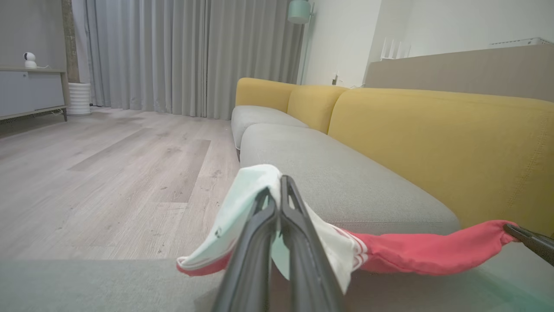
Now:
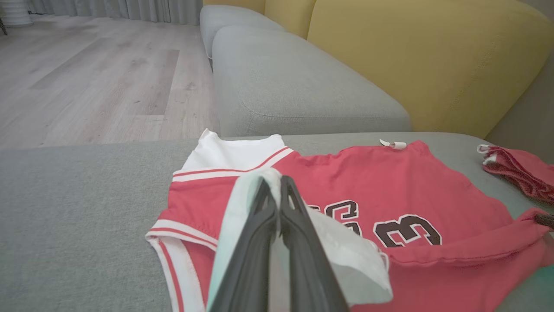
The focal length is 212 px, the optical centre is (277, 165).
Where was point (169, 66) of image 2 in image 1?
[199, 154]
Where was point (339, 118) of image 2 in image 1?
[382, 223]
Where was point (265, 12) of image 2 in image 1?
[287, 111]
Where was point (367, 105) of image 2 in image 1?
[410, 208]
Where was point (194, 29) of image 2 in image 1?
[226, 123]
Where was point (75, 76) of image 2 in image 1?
[113, 161]
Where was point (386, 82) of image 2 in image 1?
[420, 178]
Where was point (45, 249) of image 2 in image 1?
out of view
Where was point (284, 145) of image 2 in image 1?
hidden
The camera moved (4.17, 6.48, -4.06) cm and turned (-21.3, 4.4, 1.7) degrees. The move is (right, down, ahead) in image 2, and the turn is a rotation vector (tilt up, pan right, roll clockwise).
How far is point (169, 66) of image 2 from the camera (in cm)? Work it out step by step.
Same point in image 1: (199, 154)
Lens distortion: small
Without the rotation = (199, 154) rotated by (21.3, -4.4, -1.7) degrees = (170, 71)
Parallax in y = 71 − 66 = 5 px, too small to triangulate
Depth by eye ≈ 154.5 cm
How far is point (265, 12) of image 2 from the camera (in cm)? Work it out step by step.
Same point in image 1: (287, 111)
Lens distortion: small
Without the rotation = (287, 111) rotated by (21.3, -4.4, -1.7) degrees = (268, 13)
Parallax in x = 268 − 265 = 3 px, too small to triangulate
Depth by eye ≈ 221.4 cm
